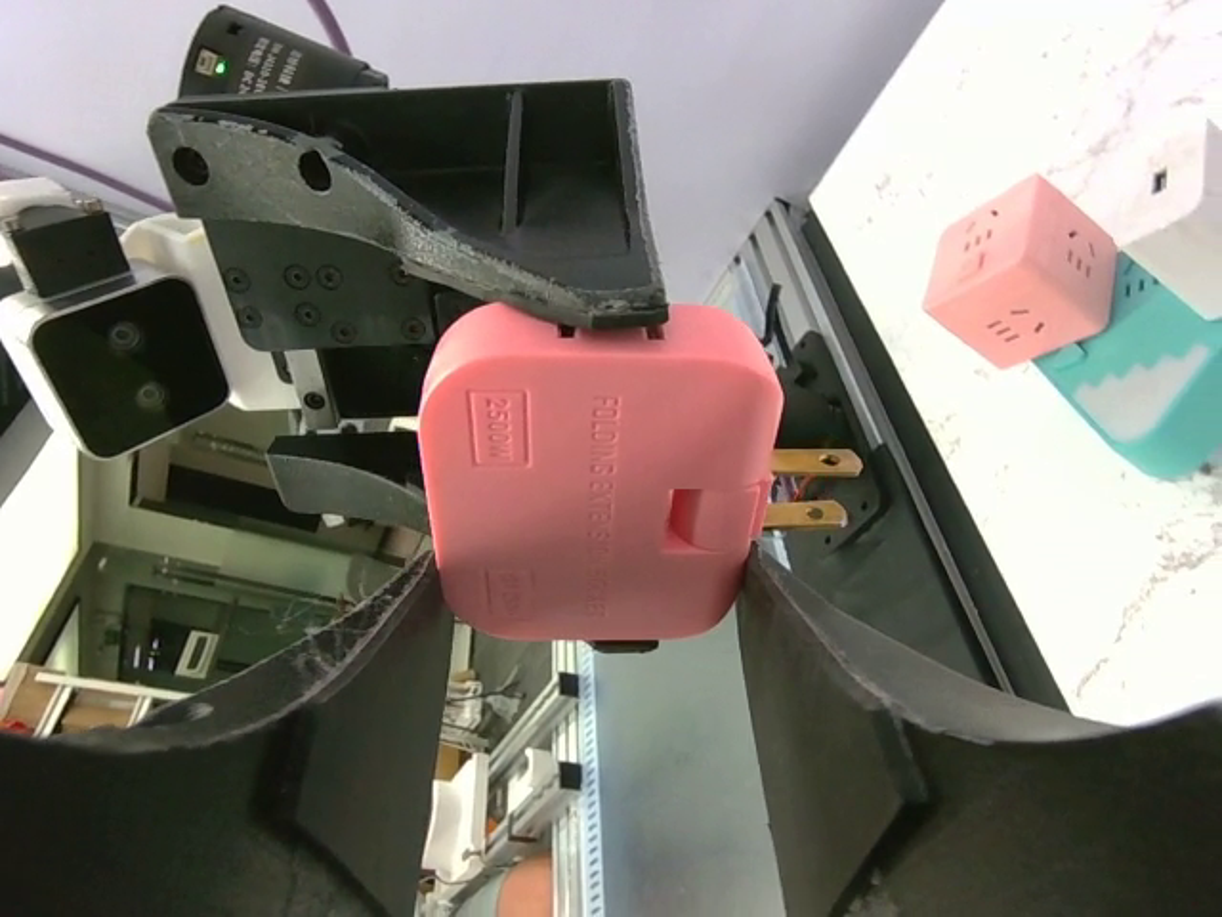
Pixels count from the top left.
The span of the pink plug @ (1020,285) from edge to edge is 8.6 cm.
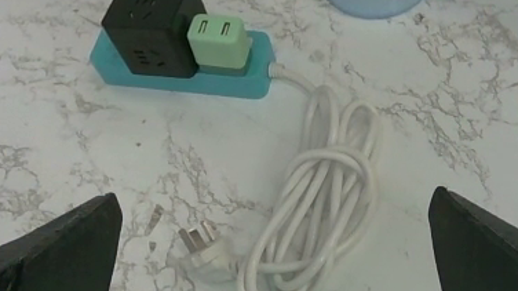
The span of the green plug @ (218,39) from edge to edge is 4.6 cm.
